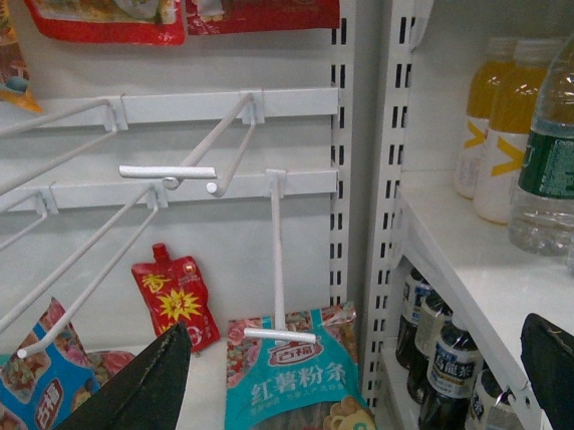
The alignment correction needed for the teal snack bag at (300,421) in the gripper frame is 3 centimetres to the left and 33 centimetres down.
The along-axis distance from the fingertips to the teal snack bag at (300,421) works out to 22 centimetres.
